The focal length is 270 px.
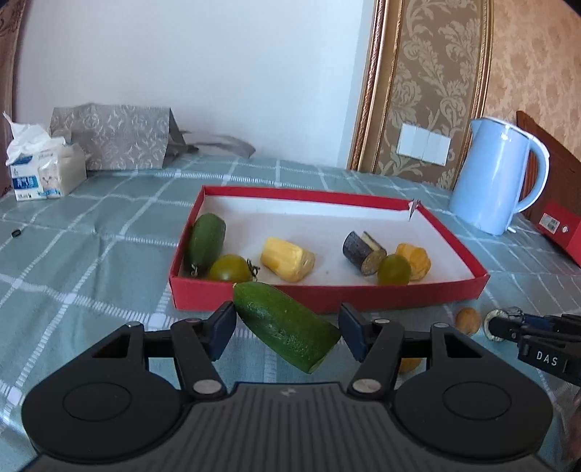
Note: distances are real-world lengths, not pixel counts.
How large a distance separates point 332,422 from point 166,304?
0.617 ft

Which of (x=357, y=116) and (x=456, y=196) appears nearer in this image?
(x=456, y=196)

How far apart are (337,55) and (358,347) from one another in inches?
30.78

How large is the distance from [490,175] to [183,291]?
565mm

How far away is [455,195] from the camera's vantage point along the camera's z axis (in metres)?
0.51

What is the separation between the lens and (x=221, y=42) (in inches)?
23.16

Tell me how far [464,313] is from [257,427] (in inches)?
9.41

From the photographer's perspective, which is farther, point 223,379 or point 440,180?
point 440,180

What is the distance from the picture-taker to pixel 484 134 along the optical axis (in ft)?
1.36

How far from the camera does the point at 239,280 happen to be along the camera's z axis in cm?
20.2

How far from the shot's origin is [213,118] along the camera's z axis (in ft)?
2.30

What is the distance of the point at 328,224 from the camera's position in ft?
1.15

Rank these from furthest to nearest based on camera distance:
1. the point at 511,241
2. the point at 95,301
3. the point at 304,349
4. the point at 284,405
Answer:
1. the point at 511,241
2. the point at 95,301
3. the point at 304,349
4. the point at 284,405

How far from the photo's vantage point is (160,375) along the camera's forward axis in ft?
0.48

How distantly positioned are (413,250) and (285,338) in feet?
0.68

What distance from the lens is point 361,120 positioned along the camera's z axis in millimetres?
630

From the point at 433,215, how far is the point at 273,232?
0.754ft

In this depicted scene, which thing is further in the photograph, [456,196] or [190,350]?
[456,196]

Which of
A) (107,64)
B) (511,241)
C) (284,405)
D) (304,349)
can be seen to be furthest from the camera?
(107,64)

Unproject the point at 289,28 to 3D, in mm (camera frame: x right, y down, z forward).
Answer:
(4, -588, 580)

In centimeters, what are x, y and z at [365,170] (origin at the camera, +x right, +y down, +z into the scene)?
(21.3, -19.3, 70.3)

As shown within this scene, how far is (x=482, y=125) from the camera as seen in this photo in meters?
0.41

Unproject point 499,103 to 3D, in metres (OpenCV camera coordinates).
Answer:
(0.746, -0.485, 0.640)
